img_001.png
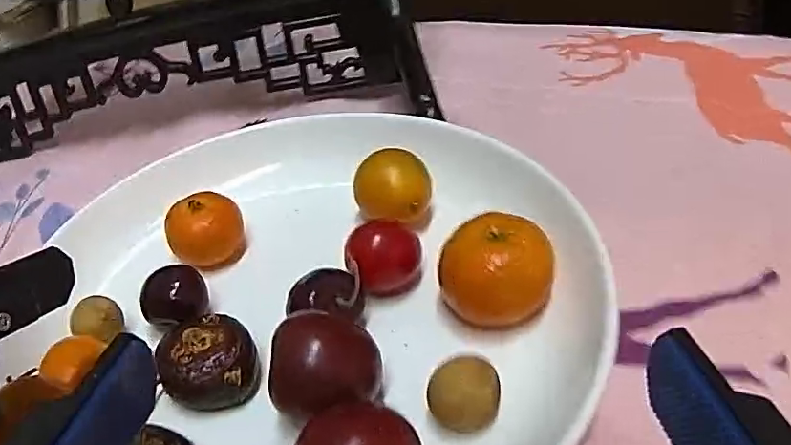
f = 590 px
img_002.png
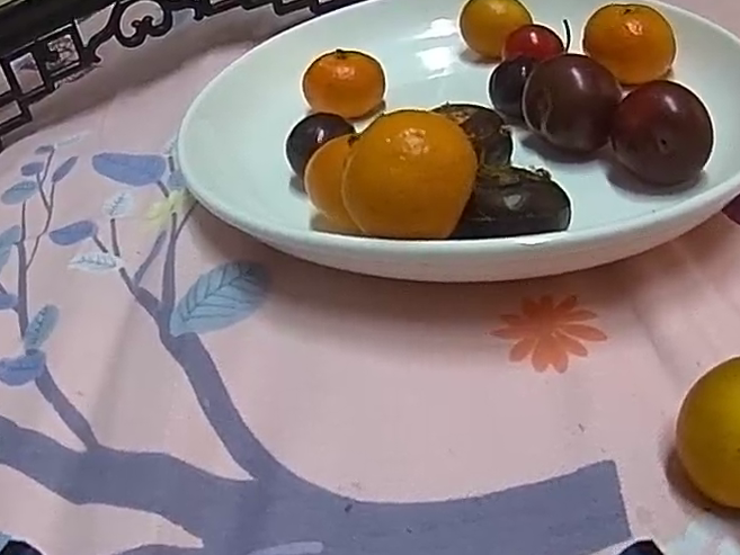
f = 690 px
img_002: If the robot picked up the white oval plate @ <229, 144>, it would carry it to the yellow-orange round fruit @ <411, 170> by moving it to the right in the frame.
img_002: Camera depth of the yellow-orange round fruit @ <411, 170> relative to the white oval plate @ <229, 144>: closer.
